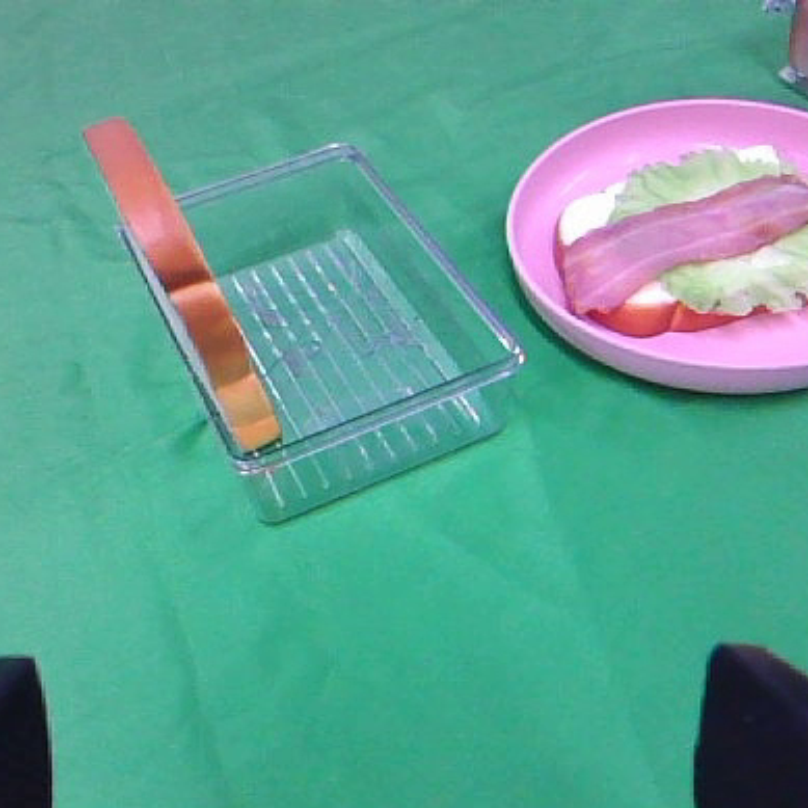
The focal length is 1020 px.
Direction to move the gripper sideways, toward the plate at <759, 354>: right.
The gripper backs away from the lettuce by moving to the left.
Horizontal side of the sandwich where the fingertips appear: left
